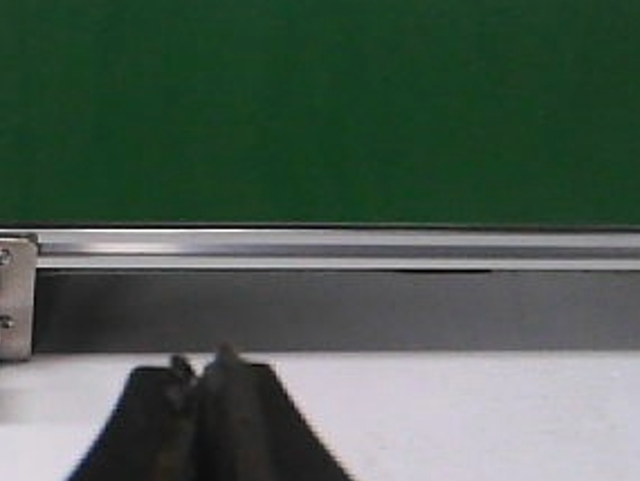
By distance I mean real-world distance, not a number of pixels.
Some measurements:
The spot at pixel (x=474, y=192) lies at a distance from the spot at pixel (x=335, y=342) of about 3.2 inches.
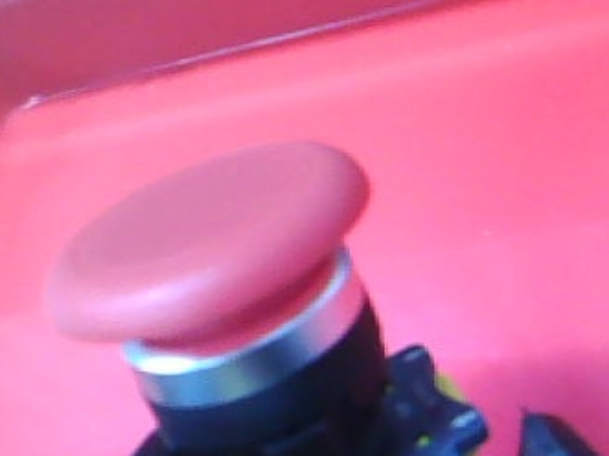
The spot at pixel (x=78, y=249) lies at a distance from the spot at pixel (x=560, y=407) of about 3.7 inches.
